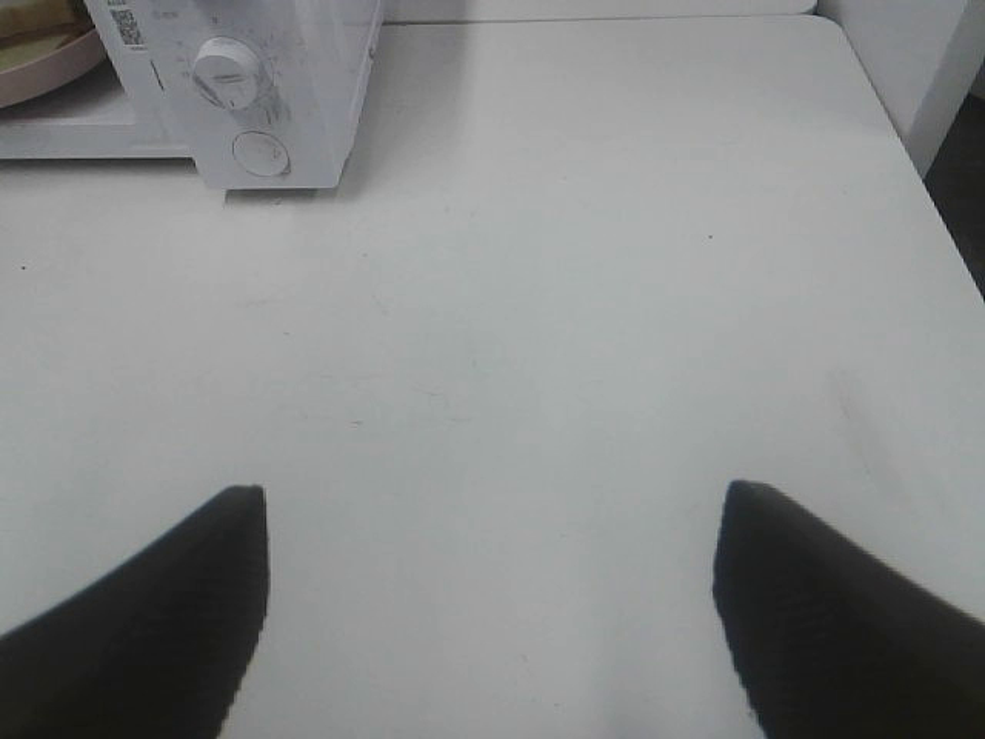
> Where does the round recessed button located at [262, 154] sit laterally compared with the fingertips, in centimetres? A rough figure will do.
The arm's lateral step to align the jaws with the round recessed button located at [262, 154] is 14 centimetres to the left.
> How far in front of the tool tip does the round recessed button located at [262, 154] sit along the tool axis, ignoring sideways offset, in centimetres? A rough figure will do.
Along where the gripper points, the separation between its tips and the round recessed button located at [262, 154] is 41 centimetres.
